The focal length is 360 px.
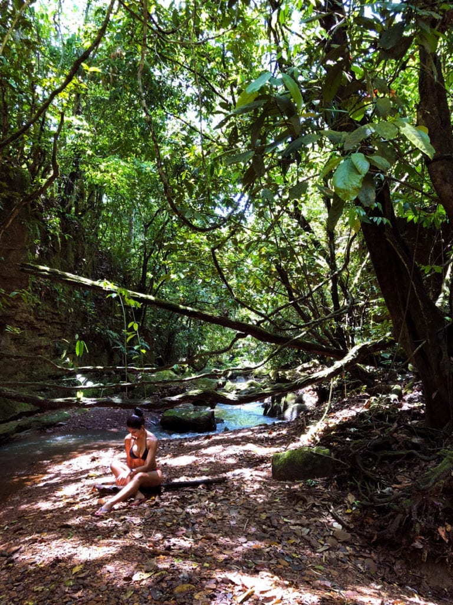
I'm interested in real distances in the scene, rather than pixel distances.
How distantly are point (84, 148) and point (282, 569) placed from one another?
9.15m

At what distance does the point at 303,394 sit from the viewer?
972cm

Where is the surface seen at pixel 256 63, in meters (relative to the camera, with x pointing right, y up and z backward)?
(0.46, 3.69, -5.58)

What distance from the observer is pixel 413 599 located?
2.34 metres

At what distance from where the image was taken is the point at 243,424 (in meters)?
10.0

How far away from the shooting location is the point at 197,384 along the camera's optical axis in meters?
13.1

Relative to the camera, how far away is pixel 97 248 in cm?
1262

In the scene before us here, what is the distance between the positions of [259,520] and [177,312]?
2152mm

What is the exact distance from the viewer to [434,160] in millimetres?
2373

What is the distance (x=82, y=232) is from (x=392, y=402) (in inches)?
410

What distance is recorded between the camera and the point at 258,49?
5.14 m

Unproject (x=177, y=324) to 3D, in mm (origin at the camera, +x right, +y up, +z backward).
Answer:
(-2431, -1092, -17812)

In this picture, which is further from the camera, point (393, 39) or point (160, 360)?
point (160, 360)

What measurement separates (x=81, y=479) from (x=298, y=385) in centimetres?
326

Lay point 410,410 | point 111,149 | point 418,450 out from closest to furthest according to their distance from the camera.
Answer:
1. point 418,450
2. point 410,410
3. point 111,149

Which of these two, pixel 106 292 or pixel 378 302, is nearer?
pixel 106 292

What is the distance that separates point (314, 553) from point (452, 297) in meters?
2.84

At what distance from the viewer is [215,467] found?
15.9 feet

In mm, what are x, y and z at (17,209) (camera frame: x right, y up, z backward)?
(-1843, 819, -3182)

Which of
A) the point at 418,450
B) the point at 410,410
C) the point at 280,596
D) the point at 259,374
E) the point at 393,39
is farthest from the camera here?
the point at 259,374

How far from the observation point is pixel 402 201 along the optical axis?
3.75m

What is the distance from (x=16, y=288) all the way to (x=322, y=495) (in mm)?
7798
